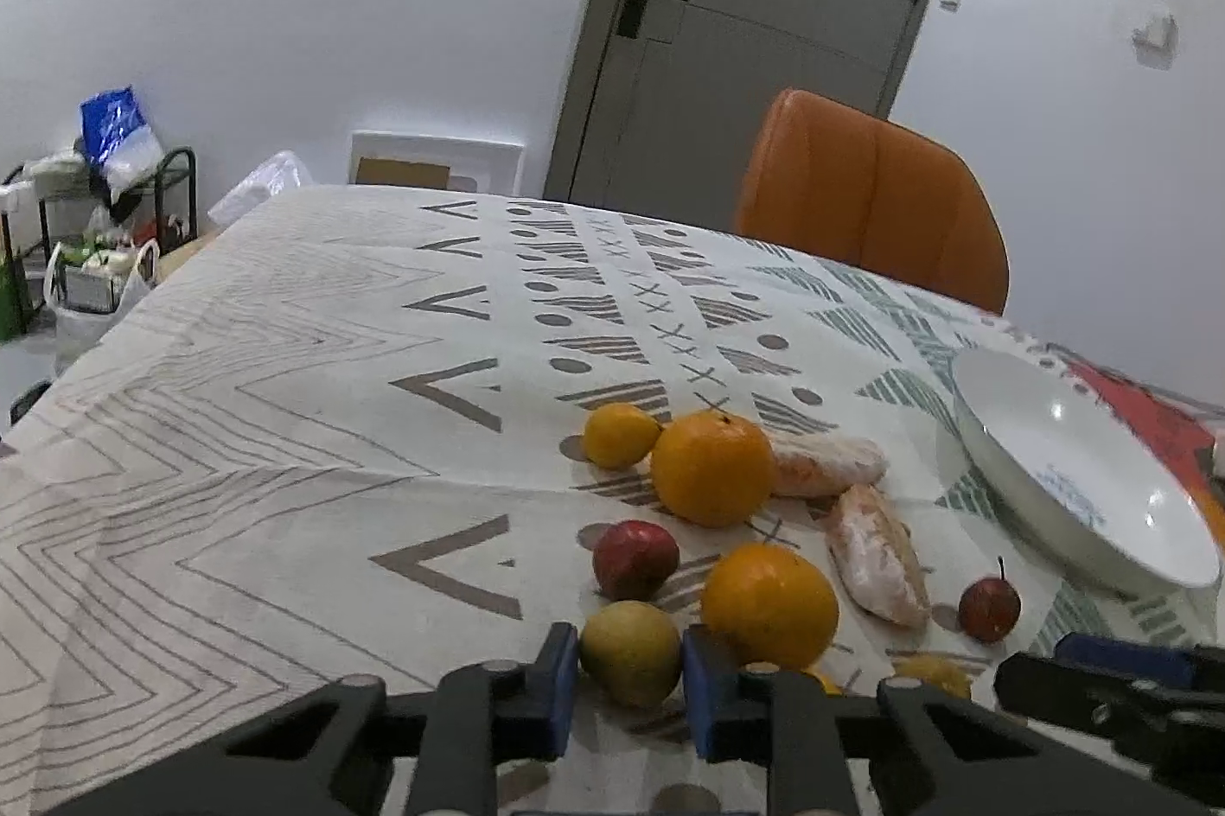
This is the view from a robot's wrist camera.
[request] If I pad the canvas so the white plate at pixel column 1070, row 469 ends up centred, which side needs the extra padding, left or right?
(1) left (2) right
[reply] (2)
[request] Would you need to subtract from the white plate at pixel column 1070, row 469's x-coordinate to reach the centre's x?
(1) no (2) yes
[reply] (2)
